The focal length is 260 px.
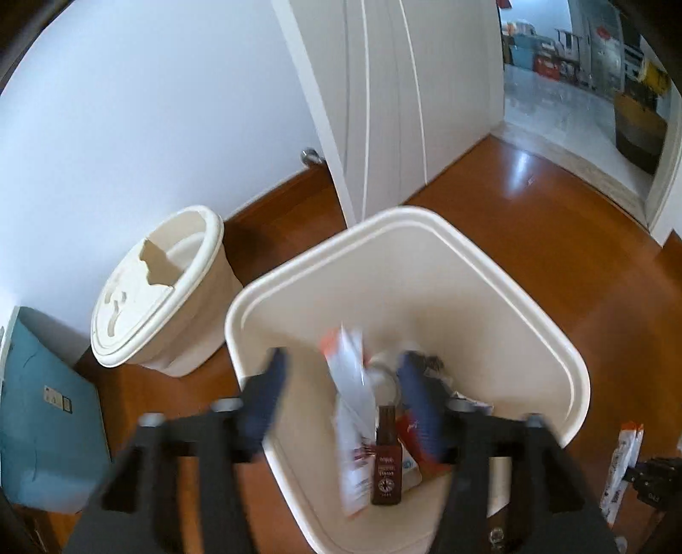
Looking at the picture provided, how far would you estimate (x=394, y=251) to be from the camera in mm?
260

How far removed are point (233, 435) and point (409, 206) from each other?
2.133ft

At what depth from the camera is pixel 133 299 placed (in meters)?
0.37

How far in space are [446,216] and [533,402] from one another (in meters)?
0.50

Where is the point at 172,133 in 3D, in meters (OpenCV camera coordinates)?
(-0.363, -0.338, 0.406)

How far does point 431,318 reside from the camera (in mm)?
325

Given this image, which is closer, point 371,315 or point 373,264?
point 373,264

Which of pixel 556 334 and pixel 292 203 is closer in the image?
pixel 556 334

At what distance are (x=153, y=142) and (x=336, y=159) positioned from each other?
407 millimetres

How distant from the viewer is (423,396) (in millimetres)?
83

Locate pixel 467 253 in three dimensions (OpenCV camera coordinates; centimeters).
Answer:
(11.3, -3.1, 20.9)

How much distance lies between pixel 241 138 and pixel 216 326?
437mm

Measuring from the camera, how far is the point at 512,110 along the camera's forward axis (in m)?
0.95

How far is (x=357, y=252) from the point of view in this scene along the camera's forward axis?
0.787 feet

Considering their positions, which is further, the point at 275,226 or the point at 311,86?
the point at 275,226

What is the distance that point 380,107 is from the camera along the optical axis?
39.9 cm

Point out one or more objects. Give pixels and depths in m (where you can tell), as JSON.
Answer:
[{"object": "open cream trash bin", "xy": [512, 290], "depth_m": 0.173}, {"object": "white door", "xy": [384, 107], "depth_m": 0.404}, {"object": "brown bottle", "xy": [386, 465]}, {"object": "slotted lid", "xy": [158, 290], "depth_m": 0.358}]

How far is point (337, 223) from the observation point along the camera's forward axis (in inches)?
25.47
